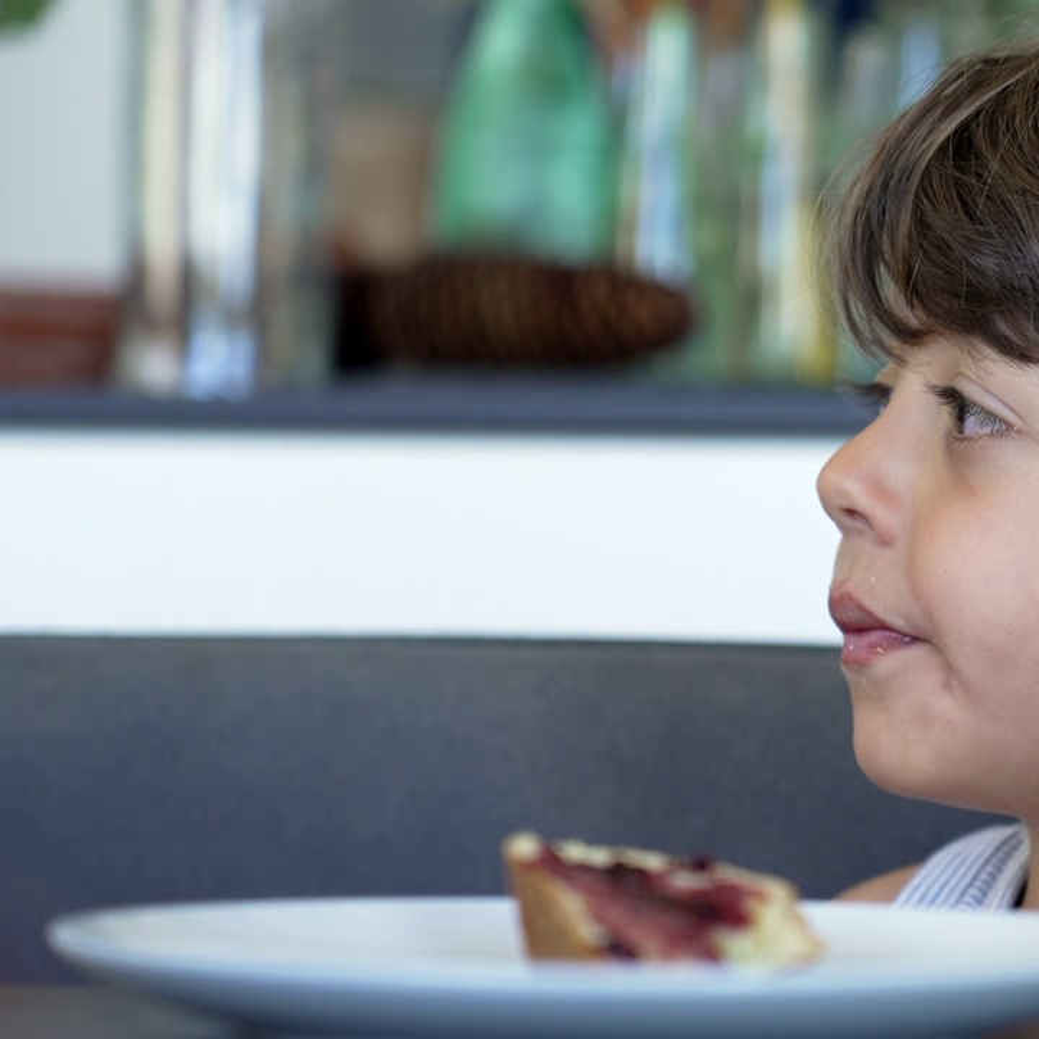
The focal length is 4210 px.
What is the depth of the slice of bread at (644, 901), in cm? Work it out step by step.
Opposite edges: (512, 895), (800, 907)
True size ≈ 5.2 cm
Size in pixels = √((800 - 512)² + (907 - 895)²) = 288 px
Distance = focal length · true size / size in pixels = 4210 · 5.2 / 288 = 76.0 cm
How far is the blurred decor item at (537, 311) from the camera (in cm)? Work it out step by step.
Opposite edges: (340, 313), (694, 308)
True size ≈ 11.1 cm
Size in pixels = √((694 - 340)² + (313 - 308)²) = 354 px
Distance = focal length · true size / size in pixels = 4210 · 11.1 / 354 = 132.0 cm
